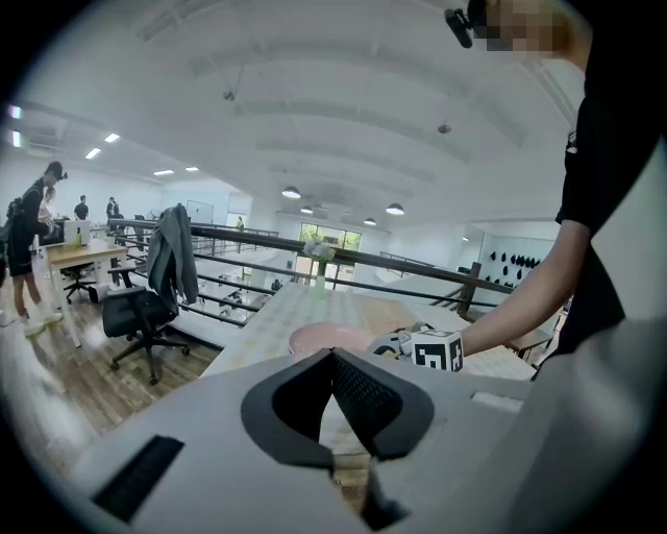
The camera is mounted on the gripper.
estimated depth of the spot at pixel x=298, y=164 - 409.0 cm
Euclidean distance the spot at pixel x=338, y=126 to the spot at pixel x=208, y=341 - 414.7 cm
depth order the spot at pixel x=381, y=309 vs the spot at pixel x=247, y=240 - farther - the spot at pixel x=247, y=240
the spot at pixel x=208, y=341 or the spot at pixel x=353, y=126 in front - the spot at pixel x=208, y=341
